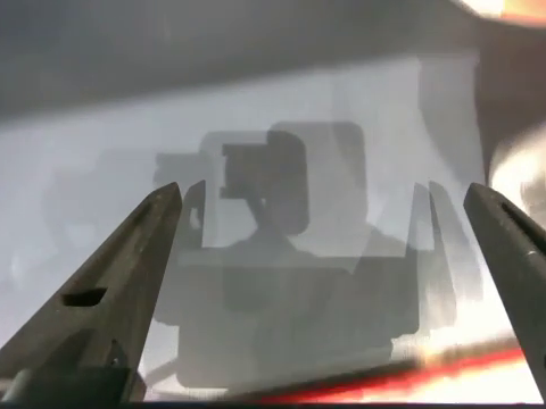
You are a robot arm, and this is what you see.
Weighing pixel (80, 49) against pixel (271, 281) for camera distance, the nearer is pixel (271, 281).
From pixel (271, 281) to pixel (539, 274) it is 9.4 cm.
Pixel (536, 125) appears at a camera distance of 16.3 cm.
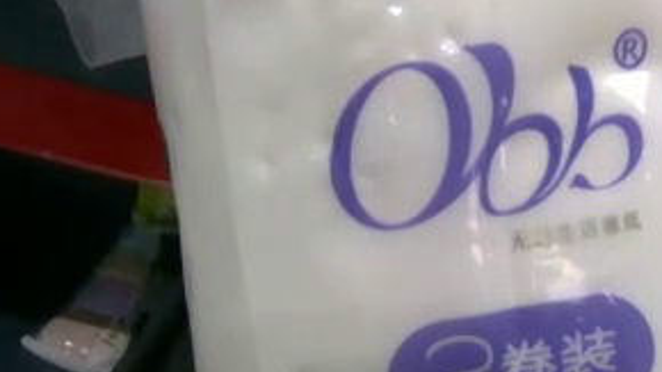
Weighing pixel (37, 119) against pixel (44, 327) for camera distance, the nearer is pixel (37, 119).
From pixel (37, 119) to pixel (23, 316) it is 45.1 cm.
Pixel (23, 316) appears at a camera distance of 75.9 cm.
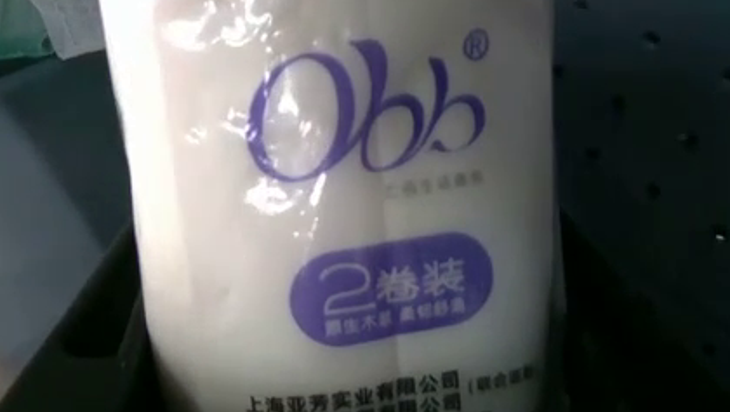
From pixel (280, 411) to the roll pack at (334, 159) it is 3.5 cm.
Pixel (75, 145) appears at a camera distance of 34.1 cm.
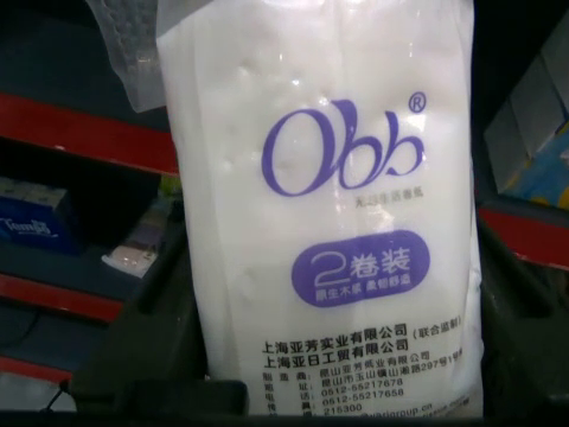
From pixel (19, 381) to pixel (539, 132) it is 125.1 cm.
Pixel (539, 132) appears at a camera distance of 32.0 cm.
